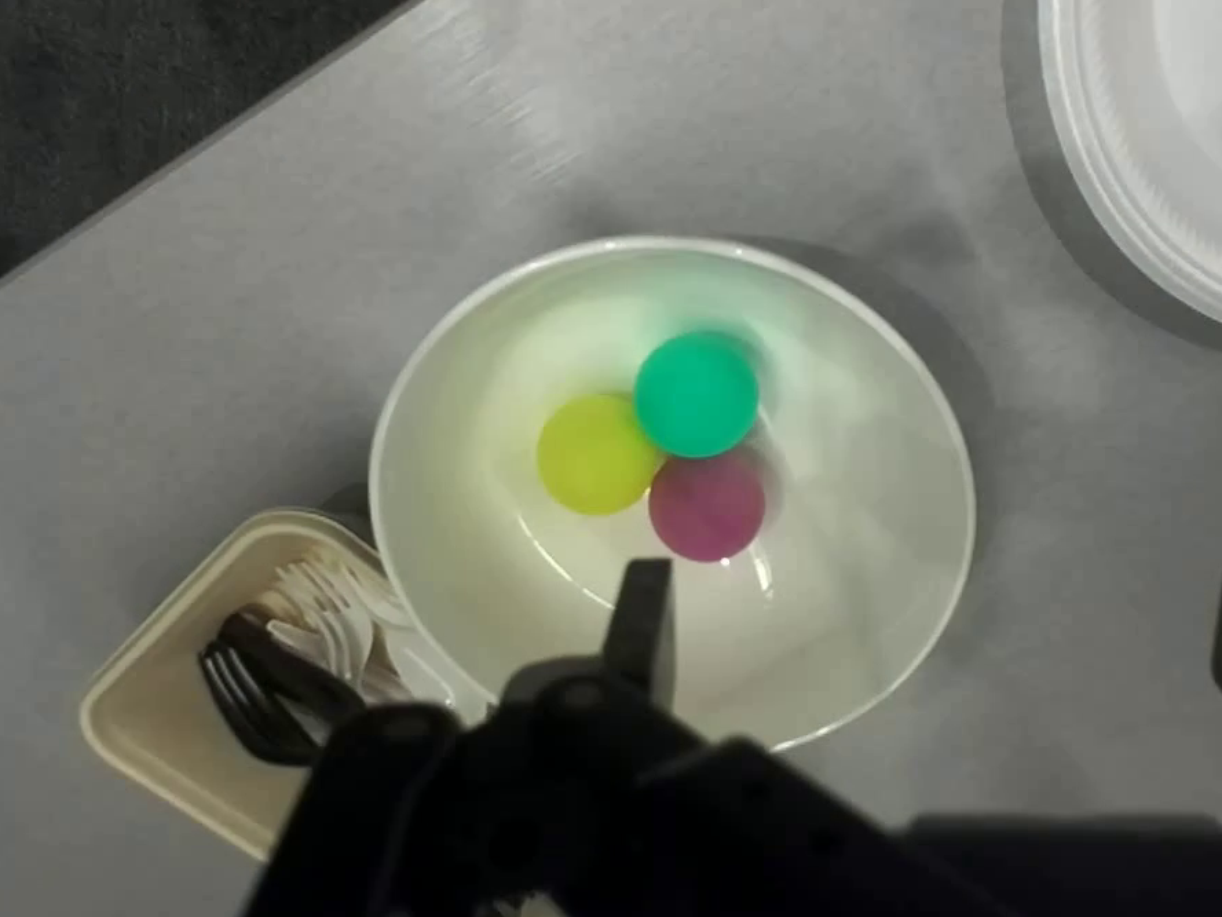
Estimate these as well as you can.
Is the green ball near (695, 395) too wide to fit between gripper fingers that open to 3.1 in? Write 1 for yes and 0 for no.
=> 0
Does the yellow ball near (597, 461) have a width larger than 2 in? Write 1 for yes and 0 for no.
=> 0
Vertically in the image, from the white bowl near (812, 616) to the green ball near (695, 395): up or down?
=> Up
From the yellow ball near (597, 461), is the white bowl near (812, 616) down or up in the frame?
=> Down
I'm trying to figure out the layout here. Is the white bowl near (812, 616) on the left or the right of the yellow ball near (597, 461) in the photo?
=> Right
